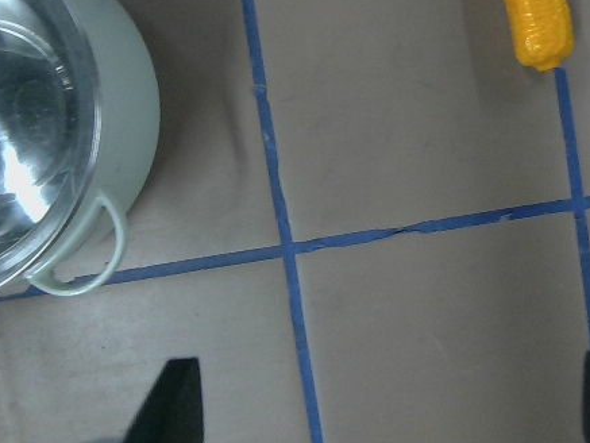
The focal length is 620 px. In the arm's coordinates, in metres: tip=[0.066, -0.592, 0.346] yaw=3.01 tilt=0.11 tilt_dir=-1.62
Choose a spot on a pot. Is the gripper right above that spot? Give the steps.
Pot: at (34, 95)
Where the gripper would land: (363, 221)
Offset right in the image: about -0.241 m
Offset up in the image: about 0.102 m
Image right, in the arm's axes = (cos(yaw), sin(yaw)) = (cos(3.01), sin(3.01)) = (-0.991, 0.131)
Image up, in the arm's axes = (-sin(yaw), cos(yaw)) = (-0.131, -0.991)
Move = offset right * image right + offset up * image up = -0.241 * (-0.991, 0.131) + 0.102 * (-0.131, -0.991) = (0.225, -0.133) m
Target = tip + move = (0.066, -0.592) + (0.225, -0.133) = (0.291, -0.725) m
Length of the move = sqrt(0.225^2 + (-0.133)^2) = 0.261 m
Lined up (within 0.02 m)? 0.261 >= 0.02, so no
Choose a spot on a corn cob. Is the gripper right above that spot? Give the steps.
Corn cob: at (538, 11)
Where the gripper would land: (363, 221)
Offset right in the image: about 0.129 m
Offset up in the image: about 0.154 m
Image right, in the arm's axes = (cos(yaw), sin(yaw)) = (cos(3.01), sin(3.01)) = (-0.991, 0.131)
Image up, in the arm's axes = (-sin(yaw), cos(yaw)) = (-0.131, -0.991)
Move = offset right * image right + offset up * image up = 0.129 * (-0.991, 0.131) + 0.154 * (-0.131, -0.991) = (-0.148, -0.136) m
Target = tip + move = (0.066, -0.592) + (-0.148, -0.136) = (-0.082, -0.728) m
Length of the move = sqrt((-0.148)^2 + (-0.136)^2) = 0.201 m
Lined up (within 0.02 m)? 0.201 >= 0.02, so no
